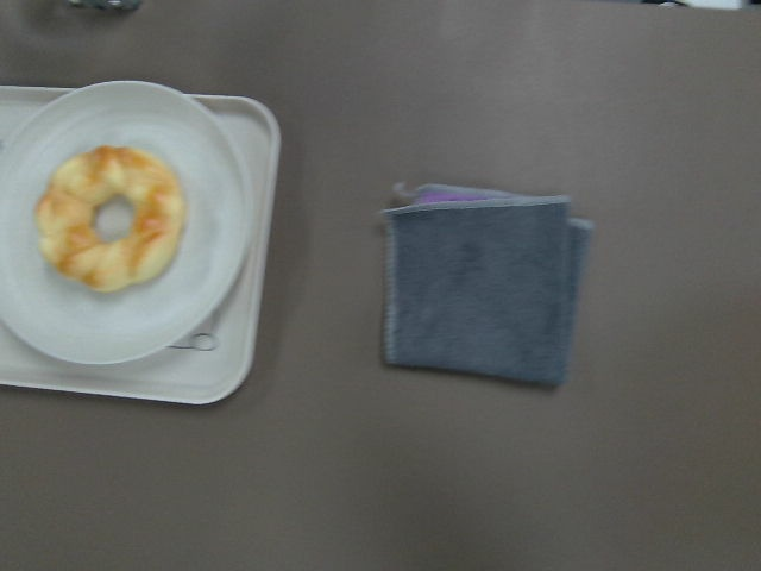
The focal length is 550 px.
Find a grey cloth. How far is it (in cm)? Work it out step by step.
Position in the image: (484, 268)
Opposite edges: (386, 269), (576, 292)
Apparent size = sqrt((576 - 386)^2 + (292 - 269)^2) = 191 px
Physical size ≈ 12.9 cm
Distance from the camera = focal length * physical size / apparent size = 550 * 12.9 / 191 = 37.1 cm
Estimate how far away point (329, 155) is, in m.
0.401
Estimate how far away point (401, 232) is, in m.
0.388
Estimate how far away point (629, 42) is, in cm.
39.2
